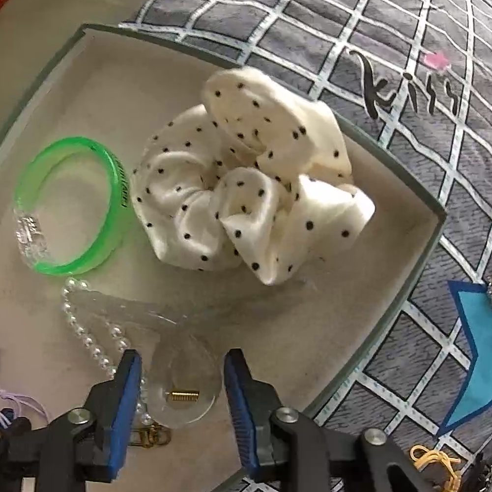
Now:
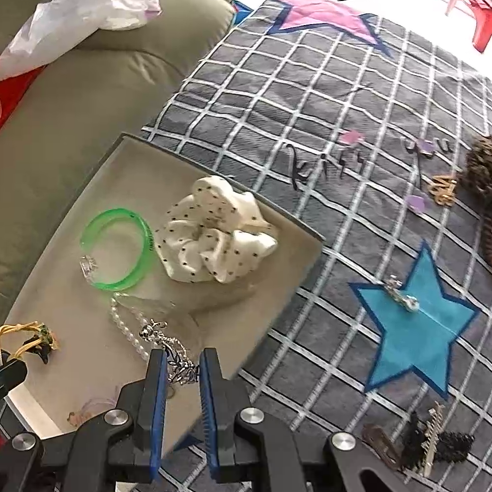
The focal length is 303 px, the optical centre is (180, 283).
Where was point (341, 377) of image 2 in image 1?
[416, 418]
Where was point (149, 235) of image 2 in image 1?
[121, 179]
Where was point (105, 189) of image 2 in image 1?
[55, 111]
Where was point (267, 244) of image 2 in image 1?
[365, 212]
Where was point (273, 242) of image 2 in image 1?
[370, 206]
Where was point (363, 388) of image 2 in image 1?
[438, 431]
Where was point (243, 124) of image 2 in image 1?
[279, 15]
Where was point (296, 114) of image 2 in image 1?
[356, 15]
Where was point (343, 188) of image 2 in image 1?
[437, 129]
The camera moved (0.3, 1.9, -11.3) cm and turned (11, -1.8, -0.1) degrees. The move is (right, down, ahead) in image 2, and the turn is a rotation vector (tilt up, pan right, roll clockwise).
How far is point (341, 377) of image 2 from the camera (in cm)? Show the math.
Same point in image 1: (416, 418)
Lens distortion: too large to triangulate
Depth by eye ≈ 20.5 cm
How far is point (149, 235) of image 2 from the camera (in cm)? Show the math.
Same point in image 1: (121, 179)
Lens distortion: too large to triangulate
Depth by eye ≈ 26.1 cm
